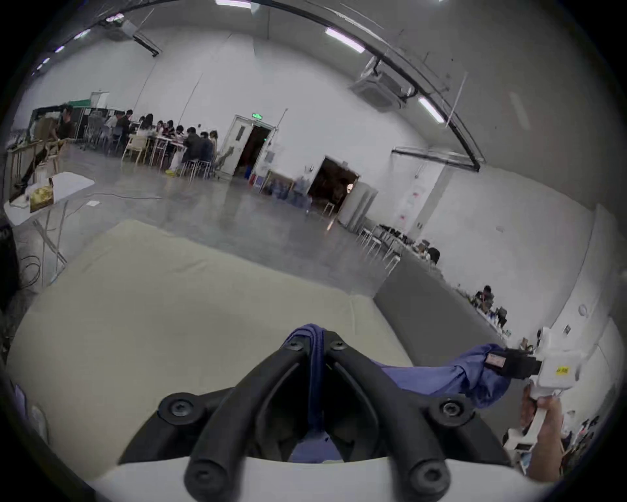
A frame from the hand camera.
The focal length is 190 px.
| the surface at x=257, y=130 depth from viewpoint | 537 cm |
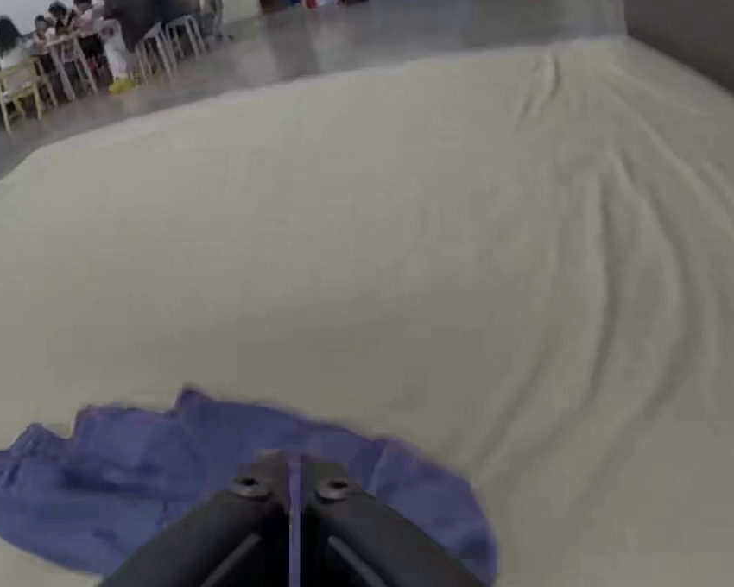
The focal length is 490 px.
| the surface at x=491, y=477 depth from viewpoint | 38 cm |
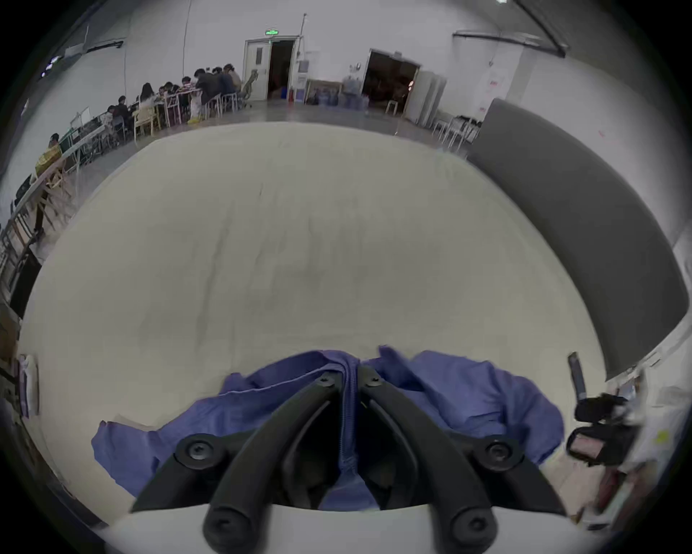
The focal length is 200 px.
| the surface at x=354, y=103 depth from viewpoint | 421 cm |
